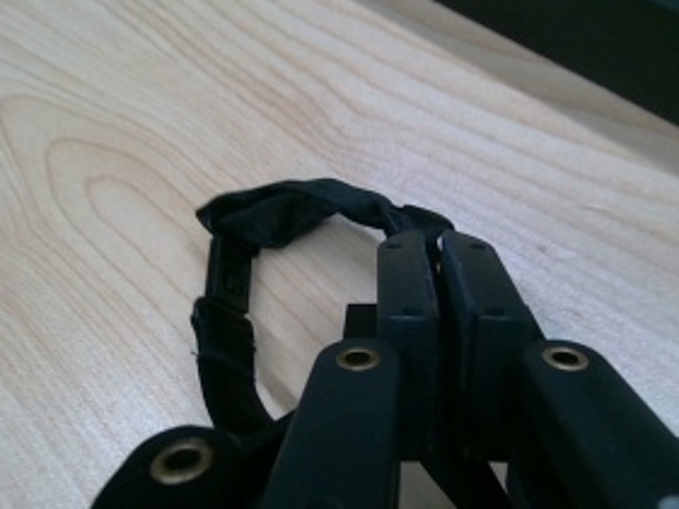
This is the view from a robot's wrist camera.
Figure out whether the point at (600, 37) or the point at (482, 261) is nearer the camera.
The point at (482, 261).
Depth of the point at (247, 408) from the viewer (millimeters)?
Approx. 93 mm.
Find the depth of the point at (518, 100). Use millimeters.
Approx. 140 mm.
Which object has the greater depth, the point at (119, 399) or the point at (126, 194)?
The point at (126, 194).
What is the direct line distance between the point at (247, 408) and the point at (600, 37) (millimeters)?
Approx. 119 mm.
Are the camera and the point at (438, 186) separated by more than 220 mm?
Nope.
